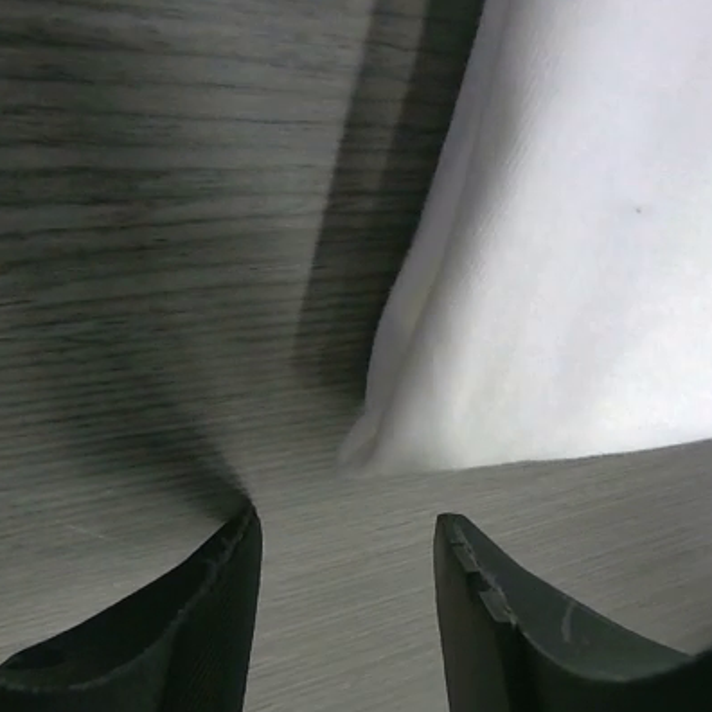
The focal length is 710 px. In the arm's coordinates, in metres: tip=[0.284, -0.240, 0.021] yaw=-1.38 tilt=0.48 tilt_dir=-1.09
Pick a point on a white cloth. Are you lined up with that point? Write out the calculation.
White cloth: pixel (678, 241)
Where the gripper would land: (332, 491)
Error right in the picture: about 0.051 m
Error up in the picture: about 0.062 m
Picture right, in the arm's axes = (cos(yaw), sin(yaw)) = (cos(-1.38), sin(-1.38)) = (0.190, -0.982)
Picture up, in the arm's axes = (-sin(yaw), cos(yaw)) = (0.982, 0.190)
Move = error right * picture right + error up * picture up = 0.051 * (0.190, -0.982) + 0.062 * (0.982, 0.190) = (0.071, -0.038) m
New position = tip + move = (0.284, -0.240) + (0.071, -0.038) = (0.355, -0.278) m
Distance to move = sqrt(0.071^2 + (-0.038)^2) = 0.081 m
Lined up (within 0.02 m)? 0.081 >= 0.02, so no
